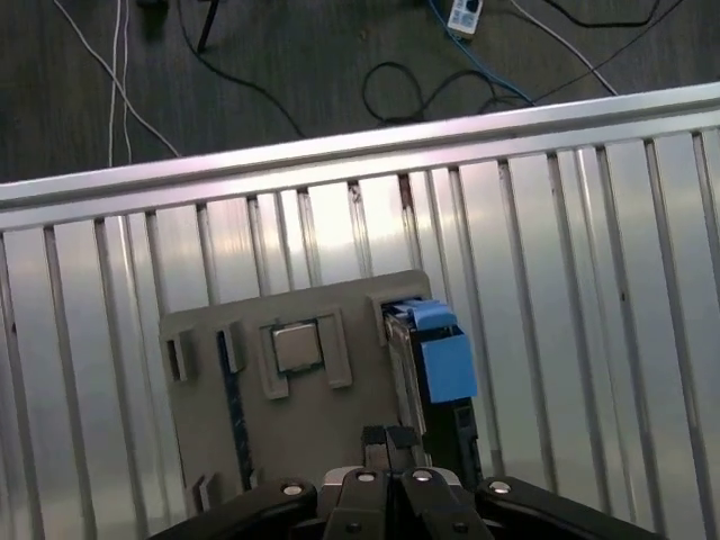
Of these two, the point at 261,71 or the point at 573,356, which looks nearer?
the point at 573,356

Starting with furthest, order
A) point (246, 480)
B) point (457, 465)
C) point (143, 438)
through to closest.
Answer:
point (143, 438) → point (246, 480) → point (457, 465)

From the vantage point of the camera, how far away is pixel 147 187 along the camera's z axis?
35.2 cm

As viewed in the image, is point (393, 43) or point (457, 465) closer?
point (457, 465)

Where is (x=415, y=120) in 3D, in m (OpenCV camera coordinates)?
(0.157, -0.415, 1.201)

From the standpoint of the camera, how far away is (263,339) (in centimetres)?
33.0

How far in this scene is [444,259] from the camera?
35.2 cm

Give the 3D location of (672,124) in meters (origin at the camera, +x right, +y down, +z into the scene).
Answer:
(0.253, -0.121, 0.354)

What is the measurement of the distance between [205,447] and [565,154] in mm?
361

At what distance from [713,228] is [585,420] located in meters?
0.19

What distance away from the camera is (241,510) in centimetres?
10.0

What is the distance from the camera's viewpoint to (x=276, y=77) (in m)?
1.20

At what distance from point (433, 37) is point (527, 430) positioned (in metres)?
1.15

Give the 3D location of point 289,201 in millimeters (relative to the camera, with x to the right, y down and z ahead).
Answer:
(-53, -57, 350)

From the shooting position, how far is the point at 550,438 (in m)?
0.35

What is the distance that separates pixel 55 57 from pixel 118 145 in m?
0.30

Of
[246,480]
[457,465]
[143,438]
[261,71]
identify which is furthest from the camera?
[261,71]

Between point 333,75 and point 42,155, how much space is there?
32.10 inches

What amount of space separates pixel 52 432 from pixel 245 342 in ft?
0.56

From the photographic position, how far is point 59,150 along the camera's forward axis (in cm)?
119.2

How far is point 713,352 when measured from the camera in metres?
0.35

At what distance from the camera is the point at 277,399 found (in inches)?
13.25
